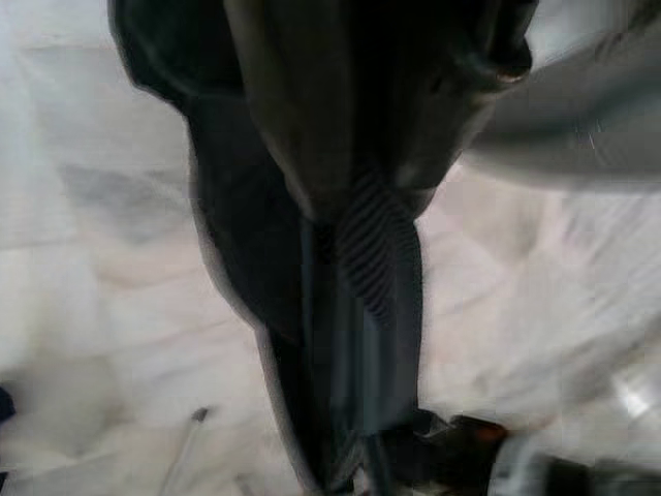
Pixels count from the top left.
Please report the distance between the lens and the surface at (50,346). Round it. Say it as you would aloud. Eighty-five centimetres.
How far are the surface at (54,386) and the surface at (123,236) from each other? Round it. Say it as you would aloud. Thirty-nine centimetres.
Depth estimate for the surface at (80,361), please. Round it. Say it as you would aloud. Eighty-eight centimetres.
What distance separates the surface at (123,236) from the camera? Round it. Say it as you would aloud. Seventy-nine centimetres.
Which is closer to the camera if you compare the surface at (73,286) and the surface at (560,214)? The surface at (73,286).
